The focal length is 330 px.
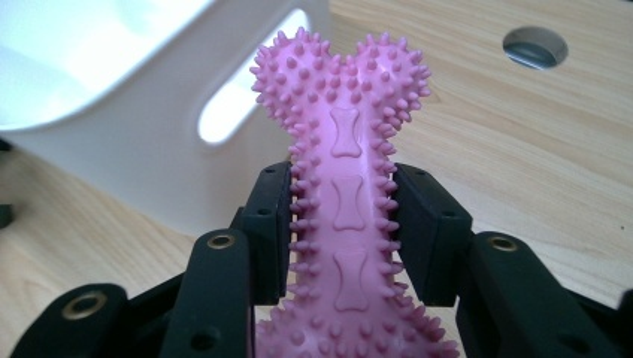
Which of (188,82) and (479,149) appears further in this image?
(479,149)

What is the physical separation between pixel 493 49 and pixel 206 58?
0.842 feet

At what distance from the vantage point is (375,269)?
73 mm

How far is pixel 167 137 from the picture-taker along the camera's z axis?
0.129 m

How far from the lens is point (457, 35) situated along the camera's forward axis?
28.9cm

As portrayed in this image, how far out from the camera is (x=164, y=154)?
13.3 centimetres

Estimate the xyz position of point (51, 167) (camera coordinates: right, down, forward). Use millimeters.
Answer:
(-226, -9, 275)

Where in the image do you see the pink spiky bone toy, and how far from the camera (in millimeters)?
(347, 185), 80 millimeters

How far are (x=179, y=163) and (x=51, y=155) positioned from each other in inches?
1.77

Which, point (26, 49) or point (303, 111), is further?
point (26, 49)

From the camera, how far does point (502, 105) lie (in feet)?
0.828

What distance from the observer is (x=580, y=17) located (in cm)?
28.3

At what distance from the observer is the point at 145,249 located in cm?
23.2

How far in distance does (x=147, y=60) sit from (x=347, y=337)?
9.9 centimetres

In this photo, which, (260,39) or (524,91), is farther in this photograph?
(524,91)

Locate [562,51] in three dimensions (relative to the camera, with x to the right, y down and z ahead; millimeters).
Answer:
(208, -108, 272)

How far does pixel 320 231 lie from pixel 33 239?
27.9cm

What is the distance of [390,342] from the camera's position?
68 millimetres
